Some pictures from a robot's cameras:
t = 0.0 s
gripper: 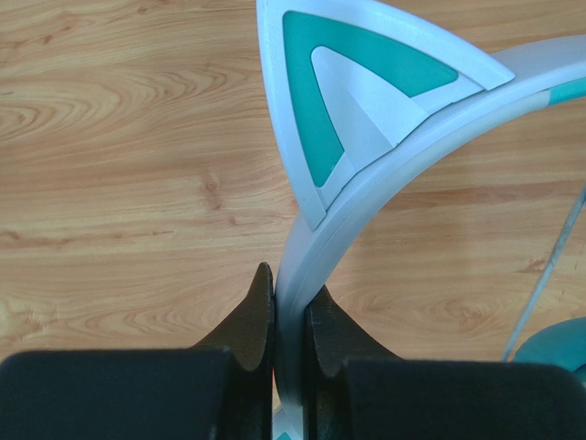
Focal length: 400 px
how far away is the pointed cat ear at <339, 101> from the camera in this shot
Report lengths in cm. I'd estimate 8.3 centimeters.
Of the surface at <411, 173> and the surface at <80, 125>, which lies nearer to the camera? the surface at <411, 173>
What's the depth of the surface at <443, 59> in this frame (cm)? I'd say 7.8 centimeters.
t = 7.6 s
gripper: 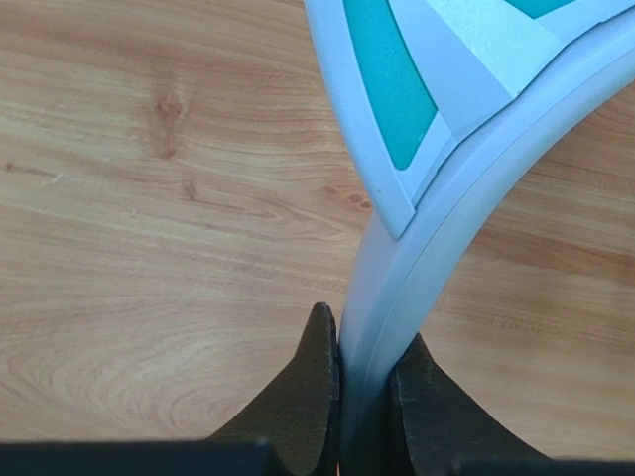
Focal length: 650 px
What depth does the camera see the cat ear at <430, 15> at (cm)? The depth is 8.5 centimeters.
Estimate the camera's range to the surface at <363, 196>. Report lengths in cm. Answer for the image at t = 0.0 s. 9.0 centimeters.
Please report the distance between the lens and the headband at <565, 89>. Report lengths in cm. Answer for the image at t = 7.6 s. That's 8.3 centimeters.
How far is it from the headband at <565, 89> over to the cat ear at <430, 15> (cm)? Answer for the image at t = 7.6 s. It comes to 2.1 centimeters.
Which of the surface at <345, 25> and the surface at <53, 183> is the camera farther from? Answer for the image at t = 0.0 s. the surface at <53, 183>
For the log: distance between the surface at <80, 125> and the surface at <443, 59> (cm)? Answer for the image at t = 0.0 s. Close to 37.5 centimeters.
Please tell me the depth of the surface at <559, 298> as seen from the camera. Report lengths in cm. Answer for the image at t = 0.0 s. Somewhere near 32.7 centimeters.
